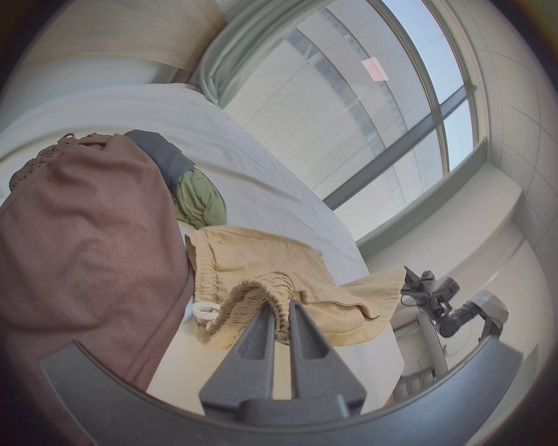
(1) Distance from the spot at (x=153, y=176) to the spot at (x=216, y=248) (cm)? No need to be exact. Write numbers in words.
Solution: Fourteen centimetres
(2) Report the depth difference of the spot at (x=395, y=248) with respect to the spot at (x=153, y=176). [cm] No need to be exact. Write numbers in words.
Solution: One hundred fifty-four centimetres
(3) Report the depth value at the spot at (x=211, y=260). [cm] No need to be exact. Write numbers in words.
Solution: Nineteen centimetres
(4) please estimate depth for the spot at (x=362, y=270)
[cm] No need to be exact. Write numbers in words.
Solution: Ninety-seven centimetres
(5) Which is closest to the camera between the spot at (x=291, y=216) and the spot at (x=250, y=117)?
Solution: The spot at (x=291, y=216)
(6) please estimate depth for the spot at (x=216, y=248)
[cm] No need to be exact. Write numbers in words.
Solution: Twenty-two centimetres
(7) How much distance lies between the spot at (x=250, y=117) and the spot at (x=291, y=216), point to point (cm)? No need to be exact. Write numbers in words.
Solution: Ninety-one centimetres
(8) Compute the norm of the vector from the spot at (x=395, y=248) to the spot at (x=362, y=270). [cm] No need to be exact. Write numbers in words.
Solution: One hundred twenty-three centimetres
